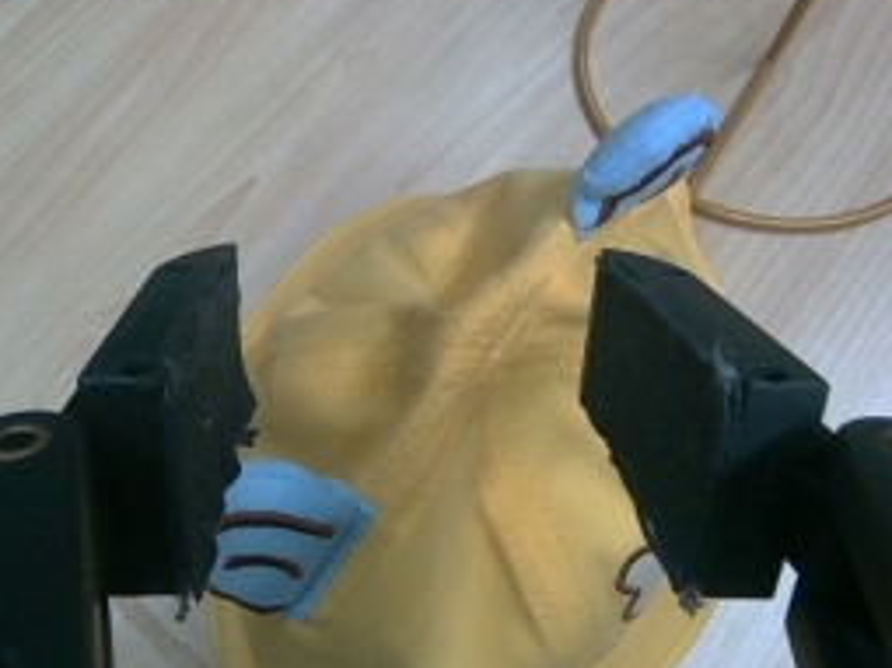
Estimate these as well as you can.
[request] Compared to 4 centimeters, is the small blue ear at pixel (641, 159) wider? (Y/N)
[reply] N
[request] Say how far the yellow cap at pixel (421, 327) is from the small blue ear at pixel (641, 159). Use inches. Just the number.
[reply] 2.3
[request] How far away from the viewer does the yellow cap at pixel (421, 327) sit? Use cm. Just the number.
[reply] 17.4
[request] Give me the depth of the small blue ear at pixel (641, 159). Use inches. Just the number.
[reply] 6.3
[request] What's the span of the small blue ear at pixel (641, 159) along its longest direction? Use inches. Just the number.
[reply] 1.5
